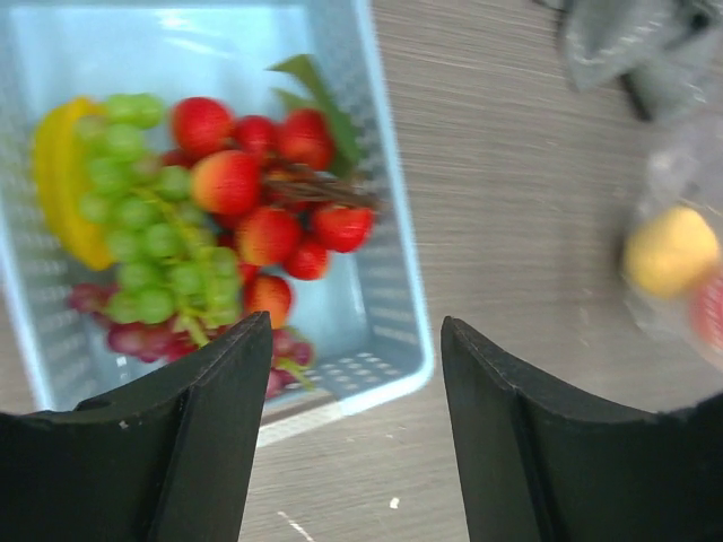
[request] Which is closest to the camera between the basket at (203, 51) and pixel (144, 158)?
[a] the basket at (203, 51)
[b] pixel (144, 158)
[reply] [b] pixel (144, 158)
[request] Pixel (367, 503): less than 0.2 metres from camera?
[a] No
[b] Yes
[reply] [a] No
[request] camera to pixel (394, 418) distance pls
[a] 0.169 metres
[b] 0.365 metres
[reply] [b] 0.365 metres
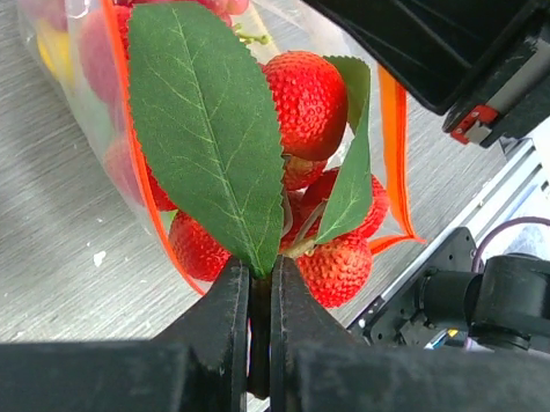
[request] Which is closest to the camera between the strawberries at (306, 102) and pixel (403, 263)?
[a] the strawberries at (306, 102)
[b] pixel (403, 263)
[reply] [a] the strawberries at (306, 102)
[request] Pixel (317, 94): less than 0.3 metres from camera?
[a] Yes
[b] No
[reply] [a] Yes
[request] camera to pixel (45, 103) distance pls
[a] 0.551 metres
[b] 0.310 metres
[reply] [b] 0.310 metres
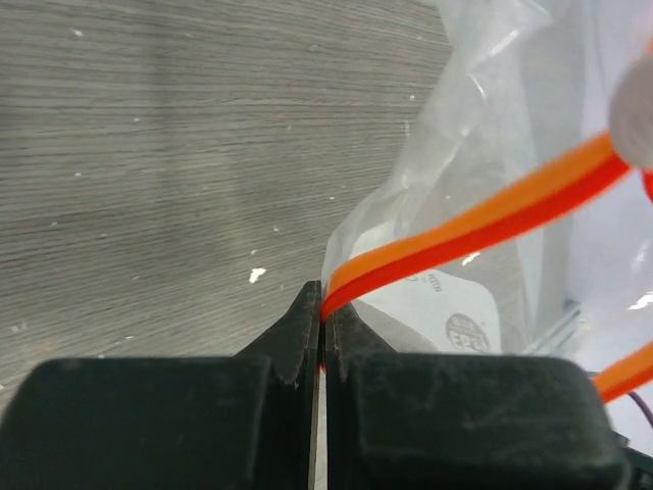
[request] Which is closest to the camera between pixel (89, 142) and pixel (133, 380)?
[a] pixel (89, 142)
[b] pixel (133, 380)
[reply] [b] pixel (133, 380)
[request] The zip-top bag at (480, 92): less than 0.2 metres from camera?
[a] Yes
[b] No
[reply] [b] No
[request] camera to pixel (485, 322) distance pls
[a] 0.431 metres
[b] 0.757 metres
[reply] [a] 0.431 metres
